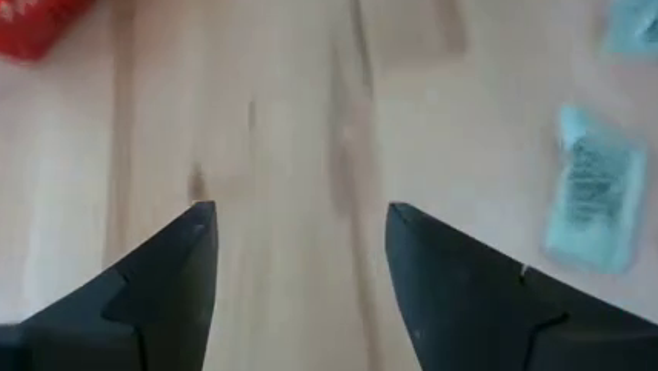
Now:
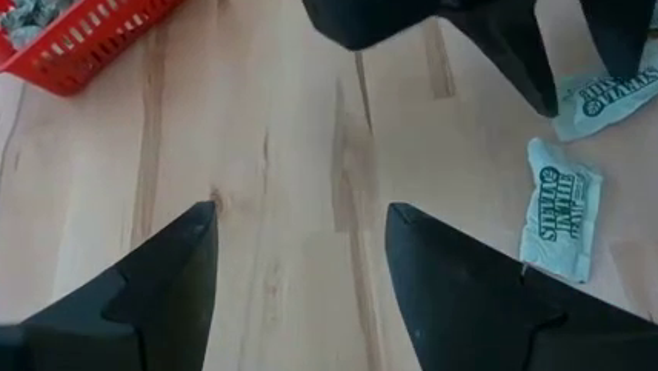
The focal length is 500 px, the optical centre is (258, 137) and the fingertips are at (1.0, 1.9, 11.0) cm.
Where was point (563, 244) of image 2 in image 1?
[600, 228]
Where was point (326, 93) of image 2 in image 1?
[320, 53]
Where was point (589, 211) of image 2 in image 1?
[630, 191]
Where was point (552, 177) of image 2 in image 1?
[587, 152]
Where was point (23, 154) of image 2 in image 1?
out of view
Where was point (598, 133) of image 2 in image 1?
[643, 93]
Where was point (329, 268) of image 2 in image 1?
[327, 258]
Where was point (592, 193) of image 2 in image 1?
[635, 169]
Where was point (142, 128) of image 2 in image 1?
[112, 97]
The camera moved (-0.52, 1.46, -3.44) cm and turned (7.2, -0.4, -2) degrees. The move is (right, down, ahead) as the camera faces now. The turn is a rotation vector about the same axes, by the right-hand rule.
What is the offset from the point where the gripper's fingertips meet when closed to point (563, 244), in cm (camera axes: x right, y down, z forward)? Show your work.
In image 1: (600, 228)
Lens distortion: small
With the camera's turn undone = (600, 228) rotated by (-7.2, 0.4, 2) degrees = (612, 308)
Parallax in y = 308 - 244 = 64 px
Pixels from centre = 308 - 137 = 171 px
Depth = (focal length * move down - pixels from centre * move ahead) / parallax = (500 * 1.46 - 171 * (-3.44)) / 64 = (730 - (-588.24)) / 64 = 1318.24 / 64 = 20.6 cm
Right of the camera: about 12.7 cm
Down from the camera: about 4.5 cm
From the fingertips = (right, down, depth) - fingertips = (12.7, 4.5, 20.6) - (1.0, 1.9, 11.0) = (11.7, 2.6, 9.6) cm
Would the fingertips close on that exact spot? no
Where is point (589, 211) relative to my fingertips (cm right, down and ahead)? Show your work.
In image 1: (630, 191)
Lens distortion: small
With the camera's turn undone = (630, 191) rotated by (-7.2, 0.4, 2) degrees = (641, 270)
Parallax in y = 270 - 211 = 59 px
Pixels from centre = 270 - 137 = 133 px
Depth = (focal length * move down - pixels from centre * move ahead) / parallax = (500 * 1.46 - 133 * (-3.44)) / 59 = (730 - (-457.52)) / 59 = 1187.52 / 59 = 20.1 cm
Right of the camera: about 13.5 cm
Down from the camera: about 3.0 cm
From the fingertips = (right, down, depth) - fingertips = (13.5, 3.0, 20.1) - (1.0, 1.9, 11.0) = (12.5, 1.1, 9.1) cm
Would the fingertips close on that exact spot? no
